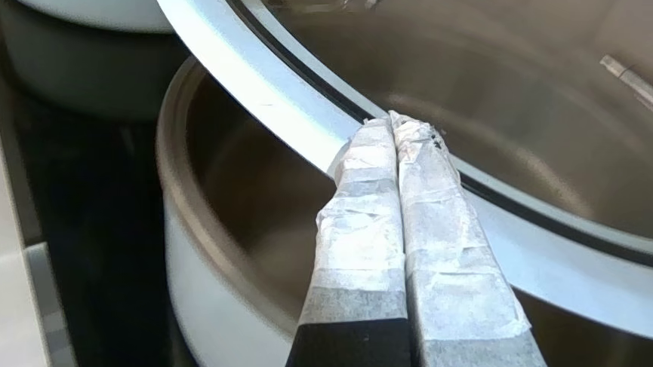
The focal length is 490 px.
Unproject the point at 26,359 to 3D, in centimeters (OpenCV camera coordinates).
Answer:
(-14.8, 8.7, 25.1)

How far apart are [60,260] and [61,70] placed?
22.6 centimetres

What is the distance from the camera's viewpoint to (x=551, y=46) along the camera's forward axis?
1.397 ft

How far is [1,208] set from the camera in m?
0.317

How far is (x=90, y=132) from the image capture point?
15.35 inches

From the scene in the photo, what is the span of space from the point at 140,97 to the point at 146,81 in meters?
0.029

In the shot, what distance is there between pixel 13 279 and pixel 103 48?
0.285 meters

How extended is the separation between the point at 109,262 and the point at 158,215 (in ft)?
0.158

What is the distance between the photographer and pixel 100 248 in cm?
31.0

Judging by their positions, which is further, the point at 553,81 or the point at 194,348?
the point at 553,81

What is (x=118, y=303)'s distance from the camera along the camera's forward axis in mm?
285

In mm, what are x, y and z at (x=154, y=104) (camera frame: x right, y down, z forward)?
(-153, -71, 438)

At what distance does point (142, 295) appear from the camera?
0.959 ft

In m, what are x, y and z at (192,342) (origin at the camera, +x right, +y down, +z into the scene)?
(-0.068, 0.081, 0.254)

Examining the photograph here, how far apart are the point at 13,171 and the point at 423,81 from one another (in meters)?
0.314

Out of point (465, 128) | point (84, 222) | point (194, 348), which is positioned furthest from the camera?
point (465, 128)

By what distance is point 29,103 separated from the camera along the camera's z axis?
399mm

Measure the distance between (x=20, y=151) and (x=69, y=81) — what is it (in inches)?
4.07

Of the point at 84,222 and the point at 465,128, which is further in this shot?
the point at 465,128

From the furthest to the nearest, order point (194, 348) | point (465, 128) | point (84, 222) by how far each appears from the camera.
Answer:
point (465, 128) > point (84, 222) > point (194, 348)

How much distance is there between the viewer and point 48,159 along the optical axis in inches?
14.03

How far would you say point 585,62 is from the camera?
40.5 centimetres

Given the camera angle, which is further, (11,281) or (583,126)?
(583,126)
